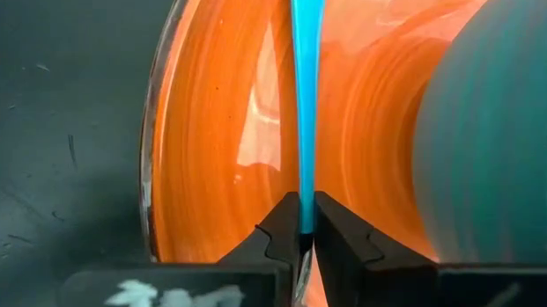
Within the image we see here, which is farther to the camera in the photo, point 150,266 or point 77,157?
point 77,157

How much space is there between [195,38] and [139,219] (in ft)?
0.211

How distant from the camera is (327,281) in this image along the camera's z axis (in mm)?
84

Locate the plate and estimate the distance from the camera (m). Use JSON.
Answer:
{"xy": [222, 127], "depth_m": 0.093}

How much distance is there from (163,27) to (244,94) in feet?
0.125

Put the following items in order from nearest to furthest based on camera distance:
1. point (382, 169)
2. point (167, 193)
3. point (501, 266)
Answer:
point (501, 266) < point (167, 193) < point (382, 169)

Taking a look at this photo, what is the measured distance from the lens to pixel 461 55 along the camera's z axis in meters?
0.081

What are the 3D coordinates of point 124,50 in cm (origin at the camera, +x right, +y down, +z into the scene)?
(-5.0, -3.5, 9.7)

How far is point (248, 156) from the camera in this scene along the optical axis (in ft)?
0.317

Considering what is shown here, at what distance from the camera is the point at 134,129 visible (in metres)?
0.099

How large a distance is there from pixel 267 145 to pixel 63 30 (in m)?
0.075

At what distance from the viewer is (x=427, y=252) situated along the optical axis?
0.119 metres

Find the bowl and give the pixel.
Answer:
(496, 127)

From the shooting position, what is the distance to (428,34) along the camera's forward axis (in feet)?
0.379

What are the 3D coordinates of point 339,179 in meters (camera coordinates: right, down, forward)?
(0.025, 0.010, 0.108)

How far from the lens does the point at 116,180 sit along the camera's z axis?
0.323 ft

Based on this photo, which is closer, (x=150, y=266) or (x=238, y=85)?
(x=150, y=266)

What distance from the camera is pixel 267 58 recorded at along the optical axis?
97mm

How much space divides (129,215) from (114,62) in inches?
2.06
